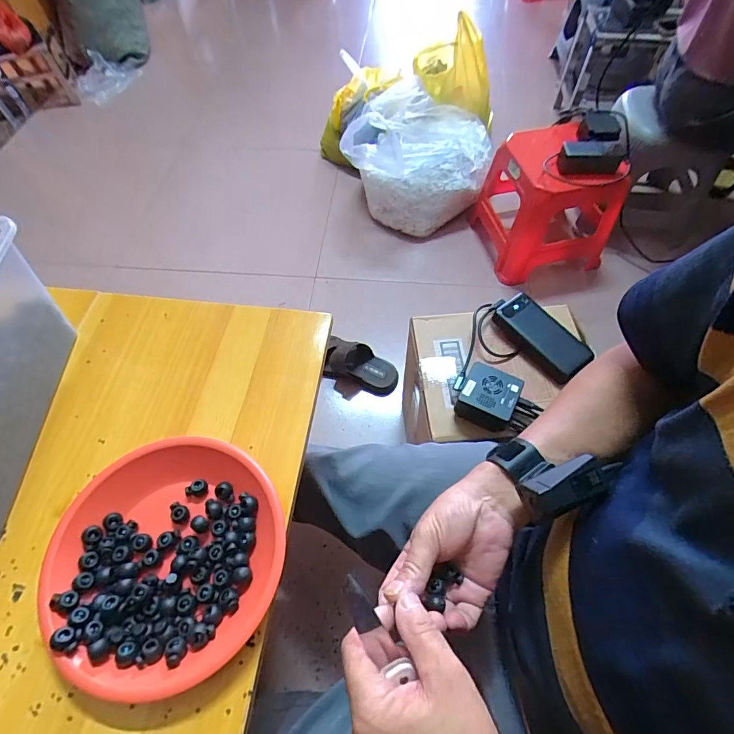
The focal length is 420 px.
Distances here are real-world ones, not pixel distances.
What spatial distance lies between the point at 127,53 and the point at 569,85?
146.6 cm

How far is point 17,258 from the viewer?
0.409 metres

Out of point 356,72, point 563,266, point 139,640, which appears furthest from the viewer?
point 356,72

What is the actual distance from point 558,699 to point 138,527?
0.389 m

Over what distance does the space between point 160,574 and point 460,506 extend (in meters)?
0.264

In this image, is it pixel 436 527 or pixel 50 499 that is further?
pixel 50 499

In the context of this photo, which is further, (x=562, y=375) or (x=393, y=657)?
(x=562, y=375)

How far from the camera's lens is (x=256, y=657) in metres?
0.337

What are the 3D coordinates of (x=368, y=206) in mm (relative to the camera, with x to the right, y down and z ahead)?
(5, -454, 1190)

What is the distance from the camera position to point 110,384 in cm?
46.4

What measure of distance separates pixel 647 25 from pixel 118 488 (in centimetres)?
136.3

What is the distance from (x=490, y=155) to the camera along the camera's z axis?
1.140m

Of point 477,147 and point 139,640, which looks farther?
point 477,147

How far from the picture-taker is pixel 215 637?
1.099ft

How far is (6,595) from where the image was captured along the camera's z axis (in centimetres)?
36.0

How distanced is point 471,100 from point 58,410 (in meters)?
1.487

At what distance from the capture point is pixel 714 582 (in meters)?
0.219

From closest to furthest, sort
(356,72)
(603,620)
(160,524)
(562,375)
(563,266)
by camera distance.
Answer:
(603,620)
(160,524)
(562,375)
(563,266)
(356,72)

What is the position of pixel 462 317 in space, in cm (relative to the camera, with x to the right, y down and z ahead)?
(16.2, -8.5, 71.2)

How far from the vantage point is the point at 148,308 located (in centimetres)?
50.9

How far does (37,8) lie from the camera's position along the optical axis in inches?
57.75

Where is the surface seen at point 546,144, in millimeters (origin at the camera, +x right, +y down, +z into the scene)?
(414, -512, 968)

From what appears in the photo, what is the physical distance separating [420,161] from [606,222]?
0.485 m
